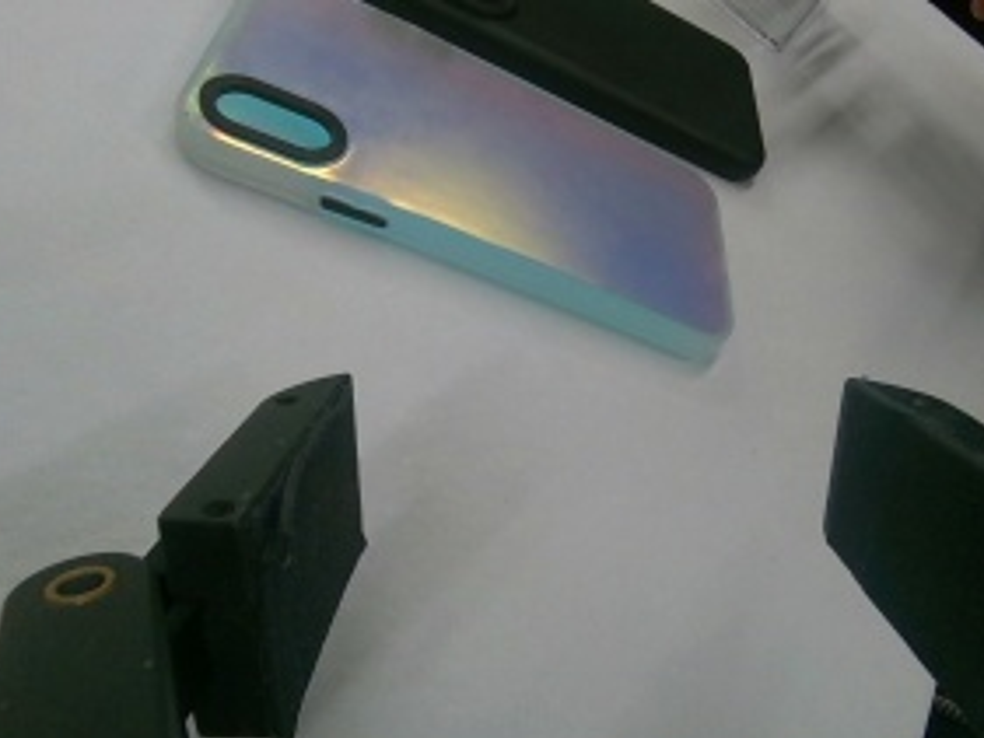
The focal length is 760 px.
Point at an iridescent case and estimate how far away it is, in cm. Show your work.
Position in the image: (344, 113)
Edges: (208, 55), (722, 260)
Apparent size = √((722 − 208)² + (260 − 55)²) = 553 px
True size ≈ 14.4 cm
Distance from the camera = focal length × true size / apparent size = 760 × 14.4 / 553 = 19.8 cm
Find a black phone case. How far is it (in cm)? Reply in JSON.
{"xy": [614, 54], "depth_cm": 25.8}
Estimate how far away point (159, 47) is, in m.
0.18
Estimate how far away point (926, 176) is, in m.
0.34
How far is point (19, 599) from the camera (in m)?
0.07
